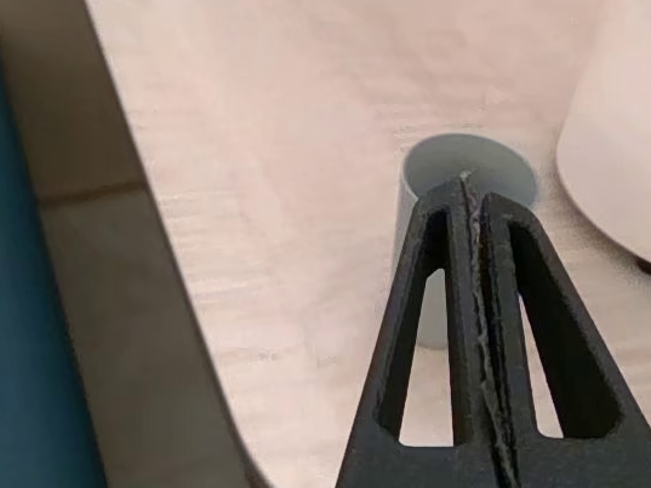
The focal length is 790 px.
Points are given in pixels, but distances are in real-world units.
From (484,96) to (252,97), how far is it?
0.20 meters

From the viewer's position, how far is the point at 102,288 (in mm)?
1570

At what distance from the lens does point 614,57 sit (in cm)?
50.3

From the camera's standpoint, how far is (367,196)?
0.58m

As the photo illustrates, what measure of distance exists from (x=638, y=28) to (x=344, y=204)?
230 mm

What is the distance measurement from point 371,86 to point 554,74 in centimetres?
17.8

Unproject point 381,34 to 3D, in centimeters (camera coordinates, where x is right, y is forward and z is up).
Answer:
(5.5, 75.4, 20.2)

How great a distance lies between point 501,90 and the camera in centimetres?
69.5

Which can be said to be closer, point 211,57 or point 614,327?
point 614,327

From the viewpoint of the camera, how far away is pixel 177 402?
1406 mm

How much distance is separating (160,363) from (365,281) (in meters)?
1.01

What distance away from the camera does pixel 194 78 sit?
673 millimetres

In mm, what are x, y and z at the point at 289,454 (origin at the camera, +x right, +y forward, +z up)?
(-18, 424, -111)

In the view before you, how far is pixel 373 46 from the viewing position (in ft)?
2.42

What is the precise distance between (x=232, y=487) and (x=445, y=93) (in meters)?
0.84

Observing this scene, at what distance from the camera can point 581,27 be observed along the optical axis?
78.7cm

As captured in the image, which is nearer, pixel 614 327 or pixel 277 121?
pixel 614 327

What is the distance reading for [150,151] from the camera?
596mm

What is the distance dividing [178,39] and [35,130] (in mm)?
1035

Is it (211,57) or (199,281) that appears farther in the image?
(211,57)

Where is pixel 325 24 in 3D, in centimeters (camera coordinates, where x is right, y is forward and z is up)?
(0.2, 75.7, 21.1)
